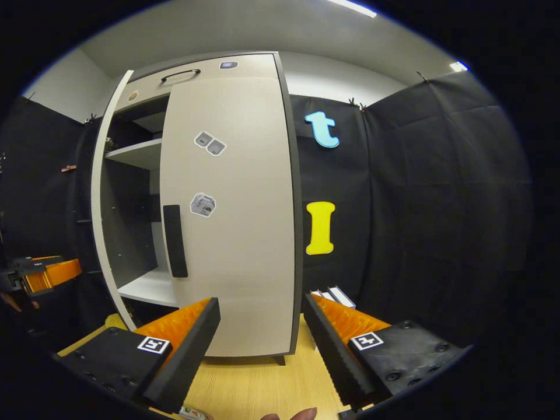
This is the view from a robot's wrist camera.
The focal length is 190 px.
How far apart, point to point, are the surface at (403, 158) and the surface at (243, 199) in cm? 90.5 cm or so.
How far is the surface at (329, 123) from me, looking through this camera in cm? Maybe 100.1 cm.
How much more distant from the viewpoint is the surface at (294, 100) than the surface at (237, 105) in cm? Around 64.9 cm, I think.
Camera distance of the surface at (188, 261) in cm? Its depth is about 31.4 cm.
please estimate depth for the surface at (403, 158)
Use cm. Close to 79.4 cm.
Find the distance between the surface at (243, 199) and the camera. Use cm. Around 33.5 cm.
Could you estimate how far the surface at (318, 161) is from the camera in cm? It's about 99.6 cm away.
